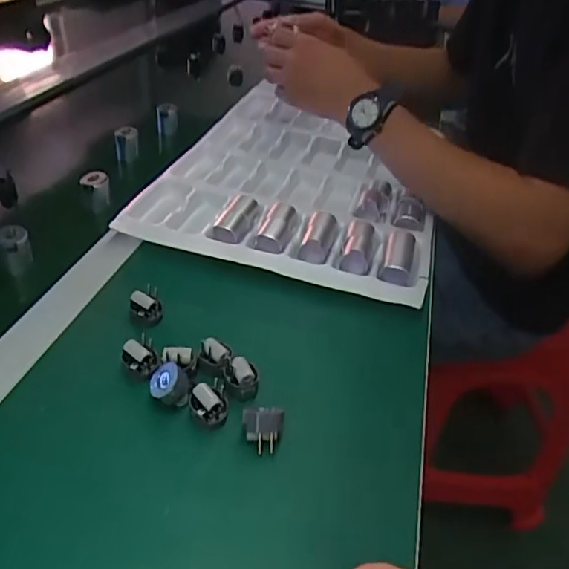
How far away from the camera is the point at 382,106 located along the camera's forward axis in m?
0.600

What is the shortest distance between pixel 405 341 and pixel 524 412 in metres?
0.900

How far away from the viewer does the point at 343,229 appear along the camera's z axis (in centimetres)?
57.8

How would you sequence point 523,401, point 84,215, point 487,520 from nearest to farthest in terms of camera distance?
point 84,215, point 487,520, point 523,401

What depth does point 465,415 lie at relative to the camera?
48.50 inches

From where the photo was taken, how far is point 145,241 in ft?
1.746

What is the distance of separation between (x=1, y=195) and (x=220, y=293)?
30.7cm

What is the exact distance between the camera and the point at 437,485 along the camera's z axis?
1.023 metres

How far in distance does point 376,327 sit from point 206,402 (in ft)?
0.578

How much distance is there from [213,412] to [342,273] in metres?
0.194

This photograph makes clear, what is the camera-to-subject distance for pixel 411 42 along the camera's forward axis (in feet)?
2.912

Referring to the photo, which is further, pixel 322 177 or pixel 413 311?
pixel 322 177

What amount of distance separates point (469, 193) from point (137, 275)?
34.9cm

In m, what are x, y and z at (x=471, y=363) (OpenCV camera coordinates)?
(0.300, 0.127, 0.873)

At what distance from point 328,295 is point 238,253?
0.097 metres

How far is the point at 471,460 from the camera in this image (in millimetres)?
1236

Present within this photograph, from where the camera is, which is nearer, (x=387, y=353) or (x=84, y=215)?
(x=387, y=353)

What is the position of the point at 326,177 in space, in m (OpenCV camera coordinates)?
(0.053, -0.135, 0.690)

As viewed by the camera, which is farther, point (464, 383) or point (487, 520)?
point (487, 520)

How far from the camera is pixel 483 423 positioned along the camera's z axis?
1229 millimetres

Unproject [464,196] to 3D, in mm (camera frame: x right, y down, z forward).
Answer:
(189, -92, 570)

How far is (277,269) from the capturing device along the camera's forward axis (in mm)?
515

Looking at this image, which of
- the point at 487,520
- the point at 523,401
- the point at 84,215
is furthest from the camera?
the point at 523,401
